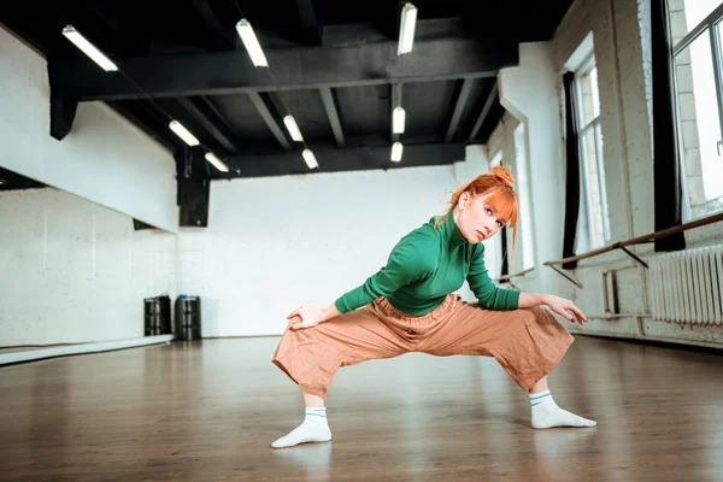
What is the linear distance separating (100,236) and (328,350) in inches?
307

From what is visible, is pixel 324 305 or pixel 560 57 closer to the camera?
pixel 560 57

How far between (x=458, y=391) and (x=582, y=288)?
4179mm

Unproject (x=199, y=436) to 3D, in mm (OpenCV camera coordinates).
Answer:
(-567, 686, 1859)

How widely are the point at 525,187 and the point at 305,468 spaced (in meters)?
7.75

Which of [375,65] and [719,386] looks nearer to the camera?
[719,386]

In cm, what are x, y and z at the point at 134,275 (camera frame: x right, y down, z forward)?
(-421, 64, 984)

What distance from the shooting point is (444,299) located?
74.4 inches

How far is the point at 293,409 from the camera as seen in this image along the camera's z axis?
2.38 meters

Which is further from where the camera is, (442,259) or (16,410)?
(16,410)

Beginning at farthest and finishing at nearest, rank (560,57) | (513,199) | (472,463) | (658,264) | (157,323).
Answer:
(157,323) > (560,57) > (658,264) > (513,199) > (472,463)

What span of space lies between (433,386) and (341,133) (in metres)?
7.61

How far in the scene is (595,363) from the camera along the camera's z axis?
3580 millimetres

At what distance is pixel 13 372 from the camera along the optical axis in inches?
192

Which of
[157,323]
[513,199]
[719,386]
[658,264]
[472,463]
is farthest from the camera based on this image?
[157,323]

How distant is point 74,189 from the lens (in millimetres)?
7074

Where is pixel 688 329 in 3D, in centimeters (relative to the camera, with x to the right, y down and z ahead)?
(253, 69, 411)

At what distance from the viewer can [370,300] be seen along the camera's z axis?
5.40ft

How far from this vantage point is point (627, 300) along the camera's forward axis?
521 cm

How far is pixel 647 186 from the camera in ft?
15.3

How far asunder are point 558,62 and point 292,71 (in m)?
3.37

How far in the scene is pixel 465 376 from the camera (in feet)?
10.8

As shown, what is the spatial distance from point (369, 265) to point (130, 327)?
4.72 metres
